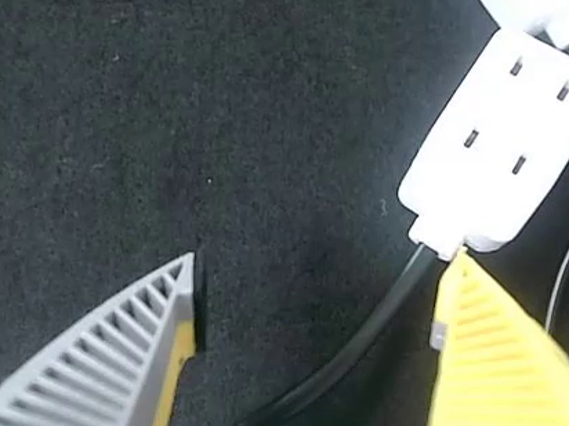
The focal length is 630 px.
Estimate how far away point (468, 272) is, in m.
0.132
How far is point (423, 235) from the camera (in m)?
0.154
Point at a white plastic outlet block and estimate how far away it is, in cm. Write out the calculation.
Location: (503, 139)
Endpoints: (435, 249), (557, 52)
Size in pixels = sqrt((557 - 435)^2 + (249 - 52)^2) = 232 px
Actual size: about 5.6 cm
Distance = focal length * actual size / size in pixels = 630 * 5.6 / 232 = 15.2 cm
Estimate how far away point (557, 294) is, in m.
0.155
